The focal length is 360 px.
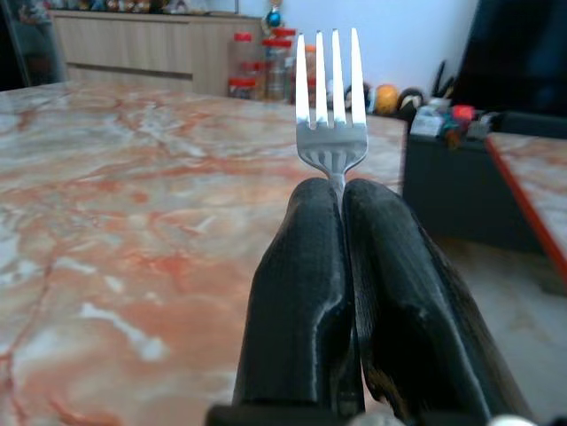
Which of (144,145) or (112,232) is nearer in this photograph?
(112,232)

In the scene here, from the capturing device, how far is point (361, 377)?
7.2cm

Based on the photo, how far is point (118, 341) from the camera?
0.218 m

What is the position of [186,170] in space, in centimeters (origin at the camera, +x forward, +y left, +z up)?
(45.0, 12.3, 4.6)

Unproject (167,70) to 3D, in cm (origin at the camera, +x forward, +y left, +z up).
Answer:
(116.7, 38.0, 44.7)

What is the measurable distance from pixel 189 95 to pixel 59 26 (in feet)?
2.449

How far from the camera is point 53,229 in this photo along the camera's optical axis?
0.320 meters

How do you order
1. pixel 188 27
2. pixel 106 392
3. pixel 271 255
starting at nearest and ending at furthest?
pixel 271 255 → pixel 106 392 → pixel 188 27

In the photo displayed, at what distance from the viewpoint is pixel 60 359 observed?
204 millimetres

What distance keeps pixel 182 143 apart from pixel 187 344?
0.378m

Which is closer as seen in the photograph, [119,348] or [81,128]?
[119,348]

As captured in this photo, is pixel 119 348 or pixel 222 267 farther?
pixel 222 267

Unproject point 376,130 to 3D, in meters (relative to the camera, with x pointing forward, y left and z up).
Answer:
(0.654, -0.167, 0.140)

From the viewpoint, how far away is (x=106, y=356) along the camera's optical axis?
0.208m

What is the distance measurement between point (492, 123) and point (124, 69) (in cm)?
127.9

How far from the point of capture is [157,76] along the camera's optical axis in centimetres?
119.0

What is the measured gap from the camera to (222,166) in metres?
0.468

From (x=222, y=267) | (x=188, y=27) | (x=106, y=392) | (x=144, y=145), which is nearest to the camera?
(x=106, y=392)

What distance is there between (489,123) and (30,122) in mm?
1309

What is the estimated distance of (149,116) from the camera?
25.78 inches

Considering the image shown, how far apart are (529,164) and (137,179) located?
55.5 centimetres

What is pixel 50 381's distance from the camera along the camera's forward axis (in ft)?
0.631

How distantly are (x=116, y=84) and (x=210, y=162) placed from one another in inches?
22.51
